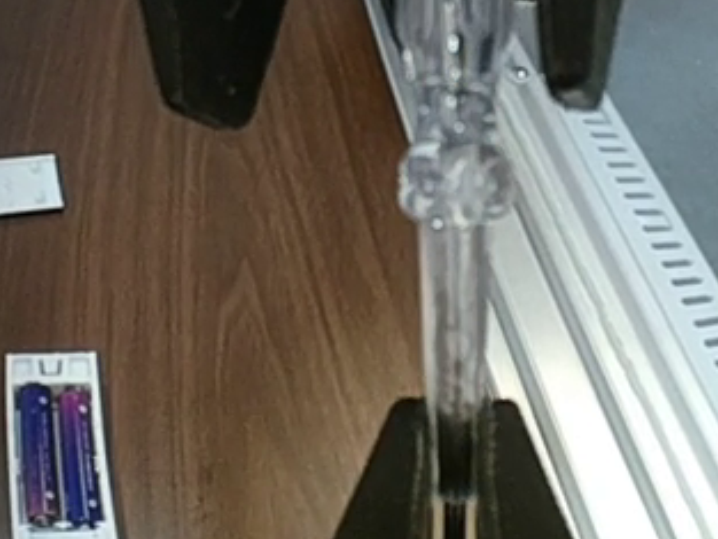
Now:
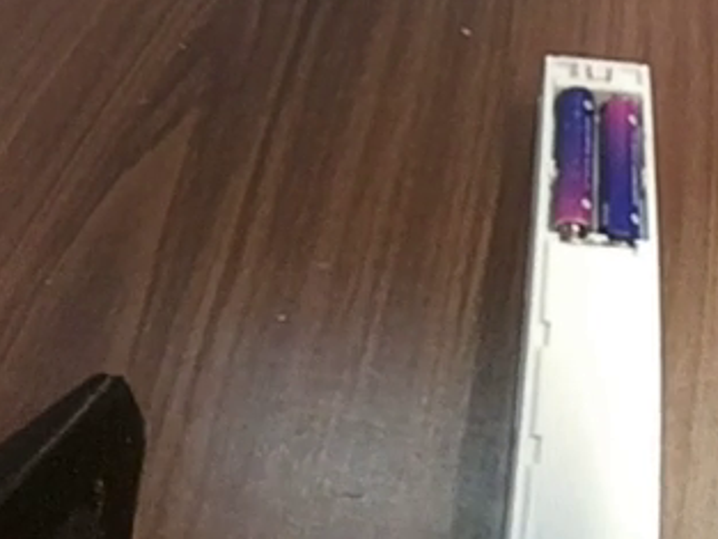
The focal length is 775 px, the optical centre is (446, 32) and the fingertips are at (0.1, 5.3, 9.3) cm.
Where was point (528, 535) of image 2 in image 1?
out of view
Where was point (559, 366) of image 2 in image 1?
out of view
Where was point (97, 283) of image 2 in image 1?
out of view
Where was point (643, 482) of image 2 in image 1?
out of view
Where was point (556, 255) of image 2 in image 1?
out of view
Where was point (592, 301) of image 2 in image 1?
out of view
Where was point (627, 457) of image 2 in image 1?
out of view
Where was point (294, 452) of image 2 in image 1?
out of view
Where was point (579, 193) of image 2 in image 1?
[42, 487]
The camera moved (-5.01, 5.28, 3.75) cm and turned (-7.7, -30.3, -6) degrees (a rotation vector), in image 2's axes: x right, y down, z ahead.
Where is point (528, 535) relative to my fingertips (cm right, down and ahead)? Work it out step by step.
In image 1: out of view, so can't triangulate
Depth by eye: about 12.6 cm
Right of the camera: about 1.6 cm
Down from the camera: about 9.6 cm
From the fingertips = (right, down, depth) - fingertips = (1.6, 9.6, 12.6) - (0.1, 5.3, 9.3) = (1.5, 4.3, 3.3) cm
Would closing now pinch that exact spot? no
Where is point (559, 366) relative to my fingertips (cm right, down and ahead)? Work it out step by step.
In image 1: out of view, so can't triangulate
Depth by eye: about 15.1 cm
Right of the camera: about 2.4 cm
Down from the camera: about 7.0 cm
From the fingertips = (right, down, depth) - fingertips = (2.4, 7.0, 15.1) - (0.1, 5.3, 9.3) = (2.3, 1.7, 5.8) cm
Would closing now pinch that exact spot? no
